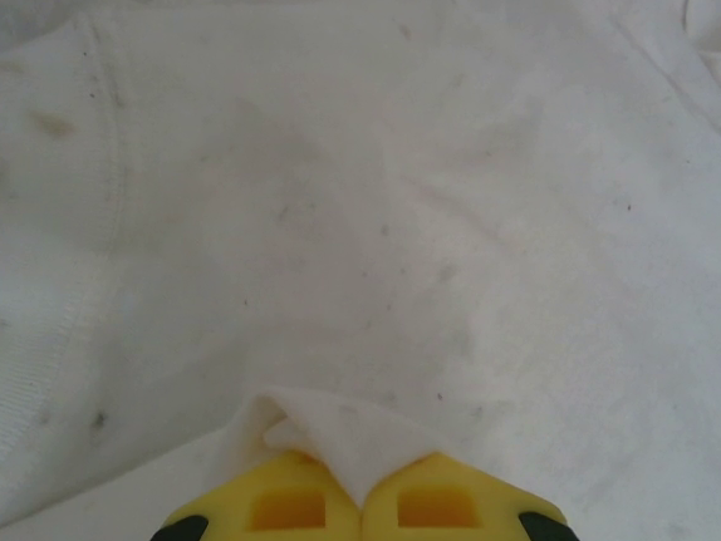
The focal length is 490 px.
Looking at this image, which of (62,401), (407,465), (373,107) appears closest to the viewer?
(407,465)

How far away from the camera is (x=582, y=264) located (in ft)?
0.59

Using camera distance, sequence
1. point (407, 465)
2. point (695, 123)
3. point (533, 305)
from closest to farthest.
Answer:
point (407, 465)
point (533, 305)
point (695, 123)

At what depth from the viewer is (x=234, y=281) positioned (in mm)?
138

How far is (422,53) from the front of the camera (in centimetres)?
15.4

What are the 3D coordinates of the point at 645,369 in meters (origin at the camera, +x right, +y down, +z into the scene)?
(0.113, 0.039, 0.195)

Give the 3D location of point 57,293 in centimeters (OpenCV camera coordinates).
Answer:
(-7.7, 0.6, 12.3)

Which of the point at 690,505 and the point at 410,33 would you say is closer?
the point at 410,33

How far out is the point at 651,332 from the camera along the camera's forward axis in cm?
19.5

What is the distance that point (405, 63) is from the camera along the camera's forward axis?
15.2cm

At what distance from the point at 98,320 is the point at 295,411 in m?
0.07

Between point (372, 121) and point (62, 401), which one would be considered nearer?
point (62, 401)

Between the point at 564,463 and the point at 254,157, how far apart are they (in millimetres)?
156

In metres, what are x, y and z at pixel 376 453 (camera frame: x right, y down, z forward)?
(0.003, 0.029, 0.078)

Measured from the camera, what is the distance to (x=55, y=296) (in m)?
0.12

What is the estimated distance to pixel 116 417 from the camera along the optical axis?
12.9 centimetres

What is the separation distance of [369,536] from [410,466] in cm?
1.9

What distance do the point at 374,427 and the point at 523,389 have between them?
0.356 feet

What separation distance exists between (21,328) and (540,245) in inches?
6.24

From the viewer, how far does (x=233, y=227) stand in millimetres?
137

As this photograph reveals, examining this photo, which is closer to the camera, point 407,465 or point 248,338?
point 407,465

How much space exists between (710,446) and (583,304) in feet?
0.32

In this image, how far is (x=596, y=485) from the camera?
0.19m
